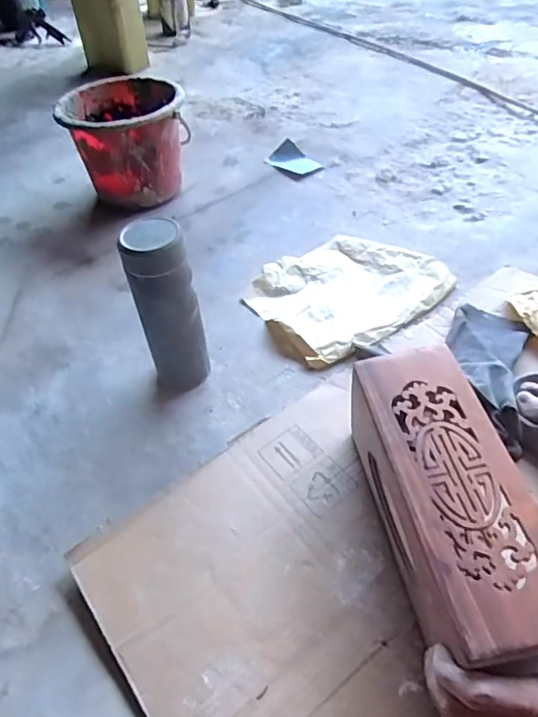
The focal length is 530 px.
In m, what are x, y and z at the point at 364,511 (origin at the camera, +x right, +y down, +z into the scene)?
(0.095, 0.152, 0.528)

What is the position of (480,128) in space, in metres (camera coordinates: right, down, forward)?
(0.442, -0.482, 1.109)

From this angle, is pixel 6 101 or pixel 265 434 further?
pixel 6 101

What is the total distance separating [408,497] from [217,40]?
1.541m

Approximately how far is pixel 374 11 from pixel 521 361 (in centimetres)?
154.6

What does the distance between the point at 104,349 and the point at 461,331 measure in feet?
1.545

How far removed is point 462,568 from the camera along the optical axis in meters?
0.375

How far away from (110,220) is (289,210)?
317 mm

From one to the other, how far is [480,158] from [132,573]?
0.958 metres

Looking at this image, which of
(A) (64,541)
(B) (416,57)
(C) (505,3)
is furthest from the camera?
(C) (505,3)

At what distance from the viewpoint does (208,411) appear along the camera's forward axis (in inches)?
25.21

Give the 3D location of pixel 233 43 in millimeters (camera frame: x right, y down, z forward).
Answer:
(-103, -902, 1518)

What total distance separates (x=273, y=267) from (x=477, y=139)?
0.589 m

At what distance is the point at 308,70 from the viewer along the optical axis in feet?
4.564

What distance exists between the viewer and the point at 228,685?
0.436m

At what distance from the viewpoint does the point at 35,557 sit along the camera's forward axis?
0.533 metres

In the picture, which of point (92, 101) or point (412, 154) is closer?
point (92, 101)

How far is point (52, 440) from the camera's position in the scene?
0.625 metres

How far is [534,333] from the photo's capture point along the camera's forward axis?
65.9cm

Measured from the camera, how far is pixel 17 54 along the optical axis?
4.943ft

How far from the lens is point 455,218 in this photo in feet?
2.945

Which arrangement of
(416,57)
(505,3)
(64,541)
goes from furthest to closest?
(505,3) → (416,57) → (64,541)

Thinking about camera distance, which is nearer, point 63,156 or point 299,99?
point 63,156
